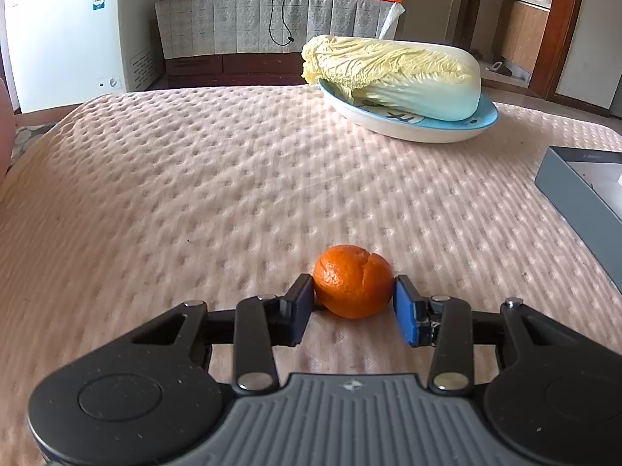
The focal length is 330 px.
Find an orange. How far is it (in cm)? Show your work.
Location: (353, 287)
Endpoints: (353, 245), (353, 319)
Apparent size = 319 - 245 = 74 px
Actual size ~ 3.4 cm
Depth = focal length * actual size / apparent size = 330 * 3.4 / 74 = 15.2 cm
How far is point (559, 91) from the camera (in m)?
2.28
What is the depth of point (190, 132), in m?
0.29
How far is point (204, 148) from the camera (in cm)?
27.0
